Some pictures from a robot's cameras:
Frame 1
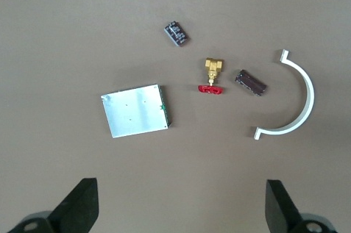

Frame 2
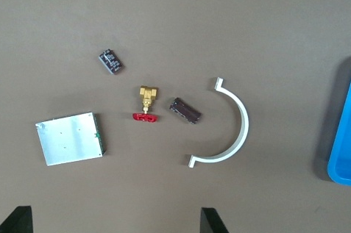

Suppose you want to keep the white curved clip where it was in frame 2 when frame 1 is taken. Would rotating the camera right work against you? no
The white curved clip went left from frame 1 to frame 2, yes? yes
